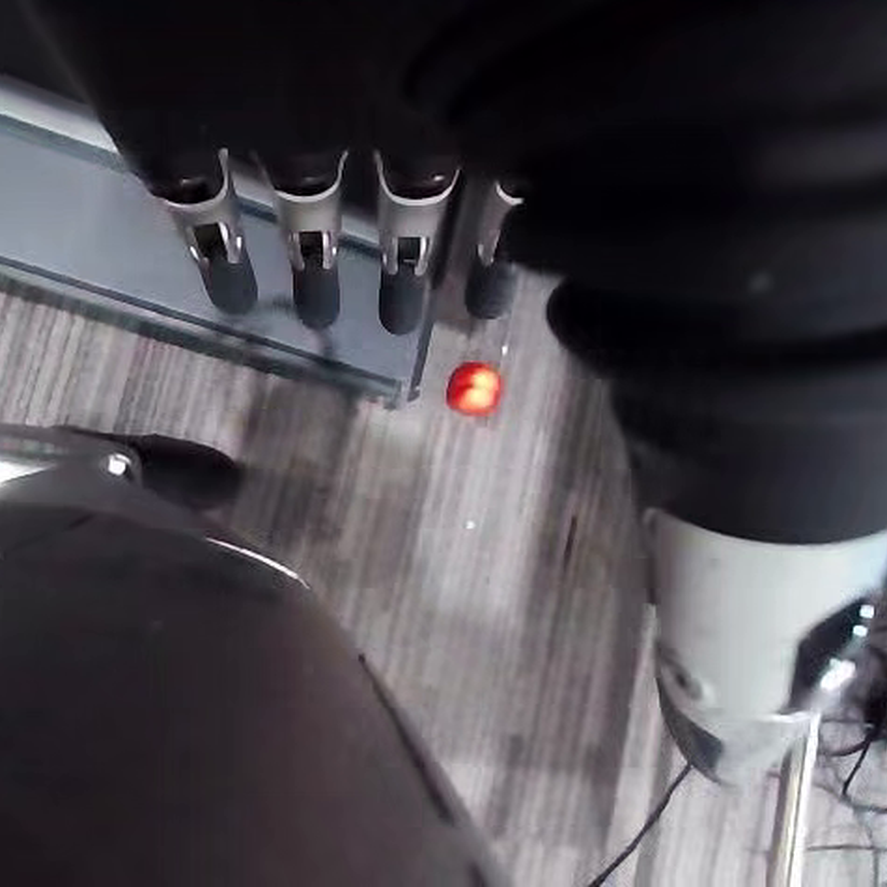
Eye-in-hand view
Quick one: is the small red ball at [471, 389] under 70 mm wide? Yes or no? yes
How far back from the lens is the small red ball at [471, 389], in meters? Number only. 0.546
